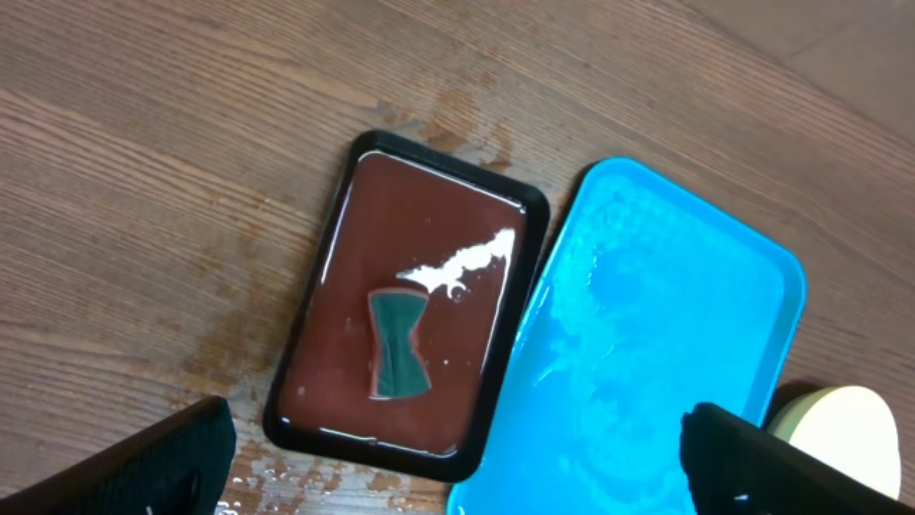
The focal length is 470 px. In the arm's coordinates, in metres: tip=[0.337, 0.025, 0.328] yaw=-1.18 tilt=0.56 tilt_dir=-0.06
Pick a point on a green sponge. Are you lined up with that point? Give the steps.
Green sponge: pixel (395, 302)
Spot straight below the gripper: (362, 310)
Error right in the picture ~ 0.030 m
Error up in the picture ~ 0.006 m
Picture right, in the arm's axes = (cos(yaw), sin(yaw)) = (cos(-1.18), sin(-1.18)) = (0.381, -0.925)
Picture up, in the arm's axes = (-sin(yaw), cos(yaw)) = (0.925, 0.381)
Move = error right * picture right + error up * picture up = 0.030 * (0.381, -0.925) + 0.006 * (0.925, 0.381) = (0.017, -0.025) m
Target = tip + move = (0.337, 0.025) + (0.017, -0.025) = (0.354, 0.000) m
Length of the move = sqrt(0.017**2 + (-0.025)**2) = 0.030 m
Lined up (within 0.02 m)? 0.030 >= 0.02, so no
